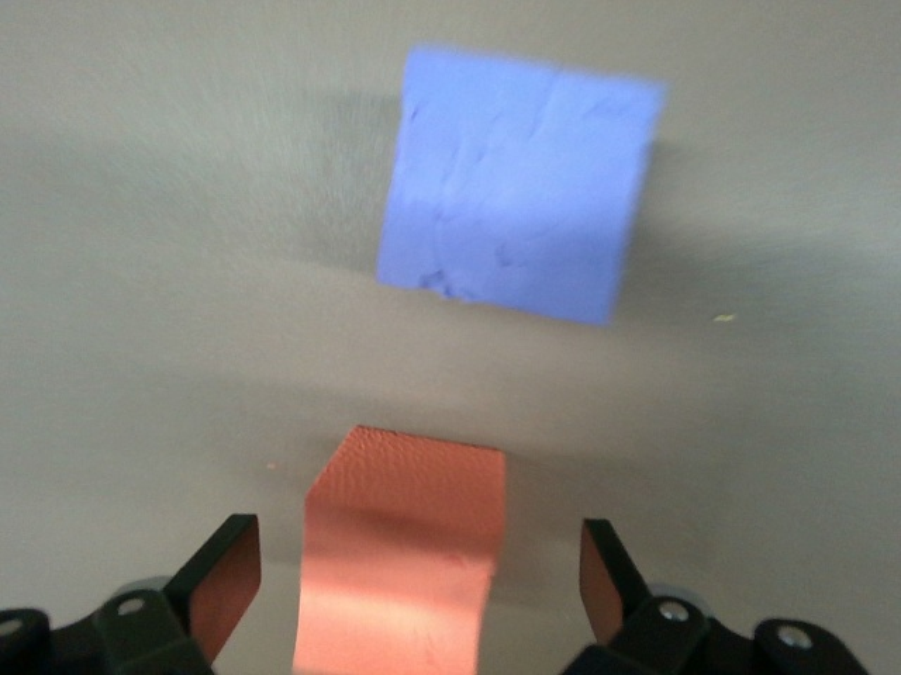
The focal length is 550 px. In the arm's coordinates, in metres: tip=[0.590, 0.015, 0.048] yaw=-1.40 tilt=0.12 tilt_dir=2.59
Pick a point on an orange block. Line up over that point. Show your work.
Orange block: at (401, 556)
Going straight down, the gripper lands at: (420, 549)
Gap right in the picture ≈ -0.004 m
Gap up in the picture ≈ 0.003 m
Picture right, in the arm's axes = (cos(yaw), sin(yaw)) = (cos(-1.40), sin(-1.40)) = (0.170, -0.985)
Picture up, in the arm's axes = (-sin(yaw), cos(yaw)) = (0.985, 0.170)
Move = gap right × picture right + gap up × picture up = -0.004 × (0.170, -0.985) + 0.003 × (0.985, 0.170) = (0.002, 0.004) m
New position = tip + move = (0.590, 0.015) + (0.002, 0.004) = (0.592, 0.019) m
Length of the move = √(0.002² + 0.004²) = 0.004 m
Lined up before moving (within 0.02 m)? 0.004 < 0.02, so yes
